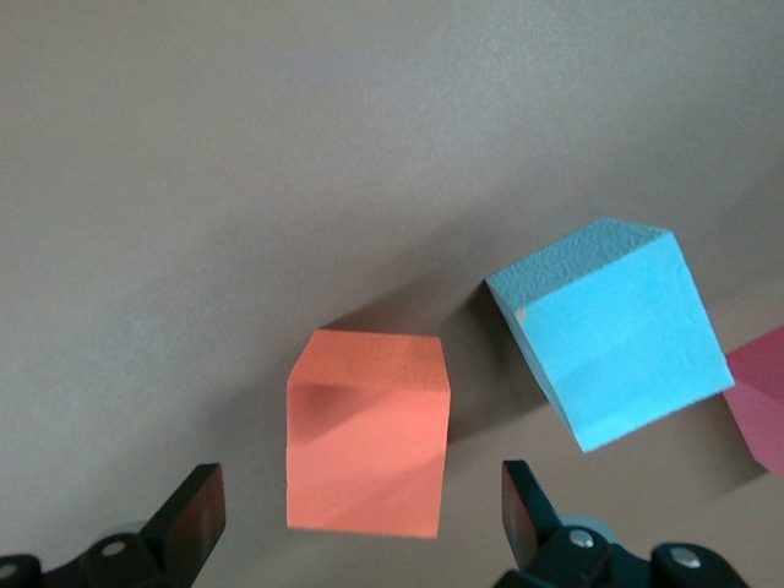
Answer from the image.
Horizontally in the camera view, the space between the tilted sky-blue block at pixel column 613, row 331 and the orange block at pixel column 369, row 446 lies on which side of the orange block at pixel column 369, row 446, left or right? -> right
With pixel x growing to the right, is the gripper's x-coordinate smaller or larger than the tilted sky-blue block at pixel column 613, row 331's in the camera image? -> smaller
If this picture were rotated 90 degrees clockwise, which of the orange block at pixel column 369, row 446 or the tilted sky-blue block at pixel column 613, row 331 would be further left? -> the orange block
